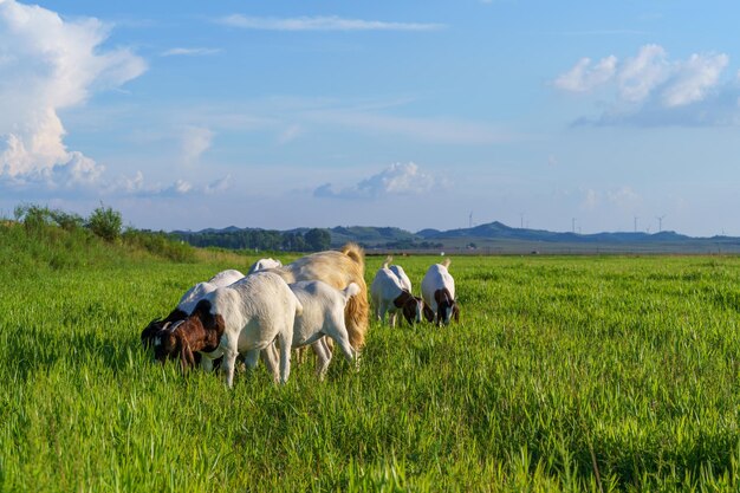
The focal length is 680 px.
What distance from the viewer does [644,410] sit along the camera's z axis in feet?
17.6

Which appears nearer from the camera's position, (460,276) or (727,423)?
(727,423)

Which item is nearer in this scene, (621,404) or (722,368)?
(621,404)

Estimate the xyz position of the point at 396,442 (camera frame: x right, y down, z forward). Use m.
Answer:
(0.19, 1.37, 4.76)

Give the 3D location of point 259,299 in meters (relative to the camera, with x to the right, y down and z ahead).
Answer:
(-1.15, 0.55, 7.11)

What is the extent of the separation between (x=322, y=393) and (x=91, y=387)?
6.47 feet

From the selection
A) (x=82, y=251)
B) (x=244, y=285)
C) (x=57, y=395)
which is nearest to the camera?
(x=57, y=395)

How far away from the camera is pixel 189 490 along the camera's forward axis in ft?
12.0

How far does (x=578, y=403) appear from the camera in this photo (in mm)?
5570

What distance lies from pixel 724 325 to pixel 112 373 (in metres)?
8.89

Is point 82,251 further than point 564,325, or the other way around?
point 82,251

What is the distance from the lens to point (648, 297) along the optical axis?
50.5 ft

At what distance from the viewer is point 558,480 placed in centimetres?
421

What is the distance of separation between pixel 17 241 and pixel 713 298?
2441 centimetres

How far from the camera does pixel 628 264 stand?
40281mm

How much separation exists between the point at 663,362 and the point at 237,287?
4914mm

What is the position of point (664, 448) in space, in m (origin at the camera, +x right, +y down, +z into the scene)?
(1.97, 1.35, 4.56)

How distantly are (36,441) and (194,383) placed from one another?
9.02ft

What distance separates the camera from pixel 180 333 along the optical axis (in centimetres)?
643

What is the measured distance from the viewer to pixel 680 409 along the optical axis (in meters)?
5.61

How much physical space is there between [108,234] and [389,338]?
34.5 metres

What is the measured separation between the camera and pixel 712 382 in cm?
669

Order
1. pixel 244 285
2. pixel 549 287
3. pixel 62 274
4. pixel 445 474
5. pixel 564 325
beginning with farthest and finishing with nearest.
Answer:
pixel 62 274 → pixel 549 287 → pixel 564 325 → pixel 244 285 → pixel 445 474
